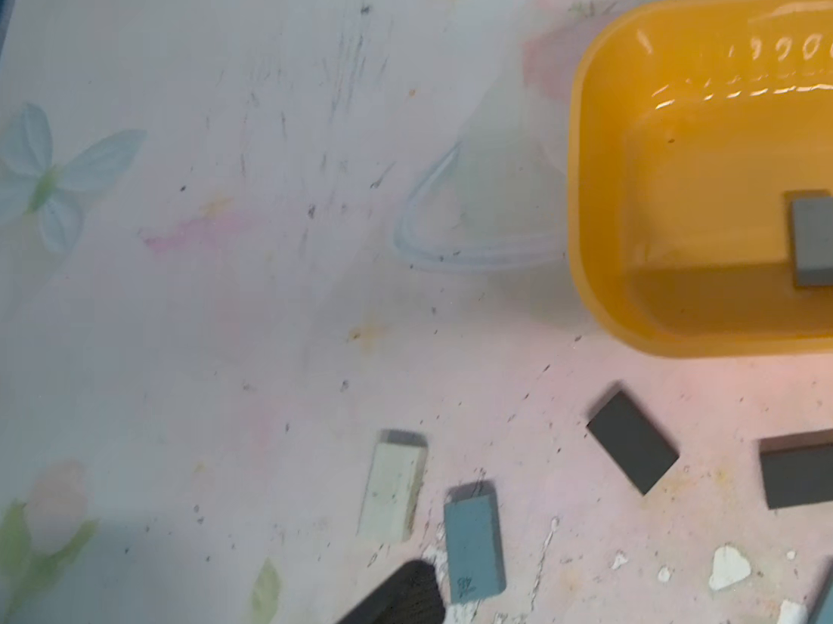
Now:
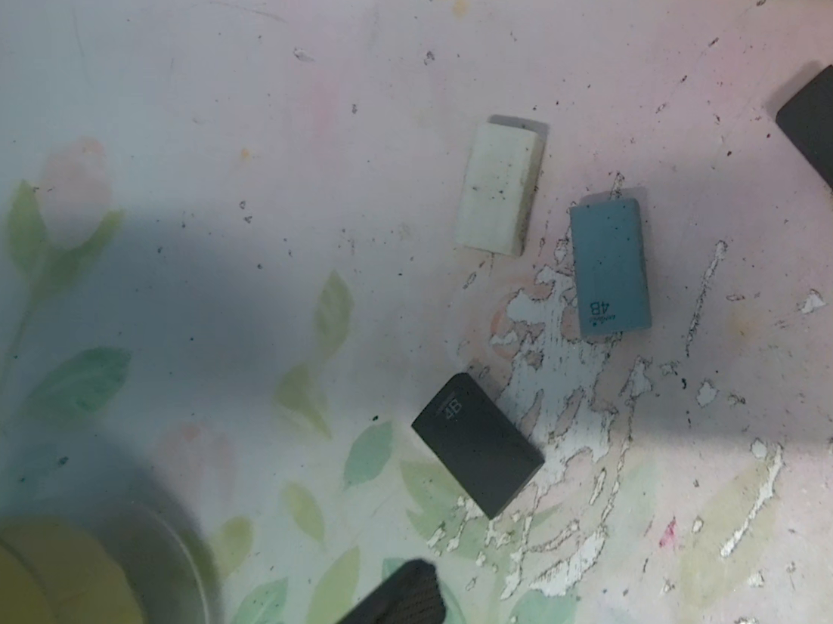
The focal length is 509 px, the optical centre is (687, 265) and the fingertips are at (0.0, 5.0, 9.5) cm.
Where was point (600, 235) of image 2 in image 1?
[466, 524]
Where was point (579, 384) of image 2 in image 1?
out of view
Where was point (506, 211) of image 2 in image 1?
[396, 511]
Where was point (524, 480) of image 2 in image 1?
out of view
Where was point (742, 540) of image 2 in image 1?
out of view
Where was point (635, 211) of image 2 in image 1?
[492, 501]
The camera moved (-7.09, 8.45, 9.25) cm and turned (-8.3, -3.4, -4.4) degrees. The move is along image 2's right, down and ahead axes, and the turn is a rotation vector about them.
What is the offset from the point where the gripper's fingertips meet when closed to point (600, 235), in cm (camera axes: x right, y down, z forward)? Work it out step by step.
Match in image 1: (466, 524)
Lens distortion: small, but non-square pixels can throw off triangulation
Depth ~ 18.0 cm
Right of the camera = (x - centre x) * depth / focal length = (600 - 687) * 18.0 / 509 = -3.1 cm
Down from the camera = (y - centre y) * depth / focal length = (235 - 265) * 18.0 / 509 = -1.1 cm
Offset = (right, down, depth) - fingertips = (-3.1, -1.1, 18.0) - (0.0, 5.0, 9.5) = (-3.1, -6.1, 8.5) cm
Between the fingers? no
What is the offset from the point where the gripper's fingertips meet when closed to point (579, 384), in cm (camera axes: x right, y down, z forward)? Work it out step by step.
Match in image 1: out of view, so can't triangulate
Depth ~ 18.6 cm
Right of the camera ~ -3.9 cm
Down from the camera ~ 4.1 cm
Offset = (right, down, depth) - fingertips = (-3.9, 4.1, 18.6) - (0.0, 5.0, 9.5) = (-3.9, -0.9, 9.1) cm
Between the fingers? no
